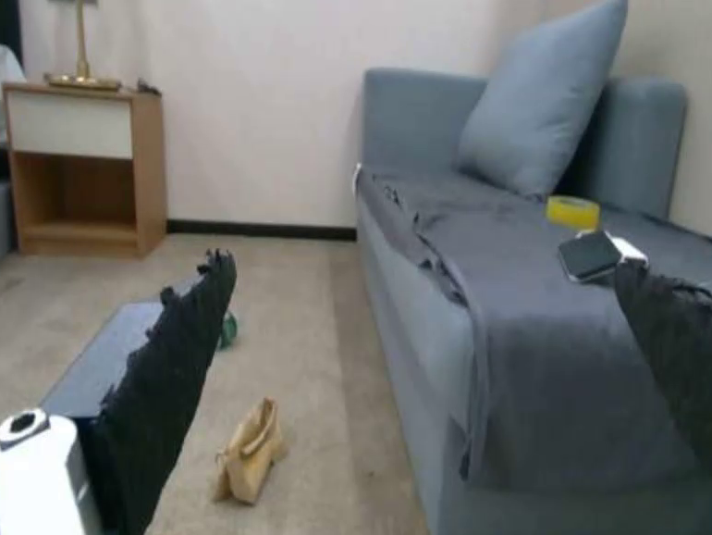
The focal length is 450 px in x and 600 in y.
What depth does the camera see the spot at pixel (258, 36) at?
Answer: I'd say 1.88 meters.
how far away is the spot at pixel (586, 134) from the camera in this shot
Answer: 1.32 meters, roughly.
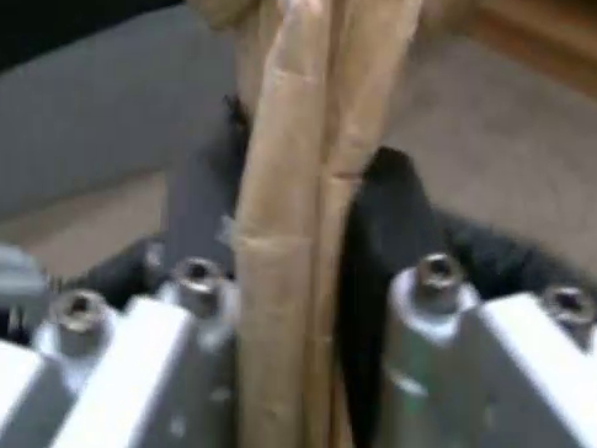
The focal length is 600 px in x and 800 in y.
What depth does the camera see the spot at pixel (523, 272) at?
Answer: I'd say 0.20 meters.
how far away is the spot at pixel (441, 79) from the camera in this shot
Answer: 1.13 meters, roughly.
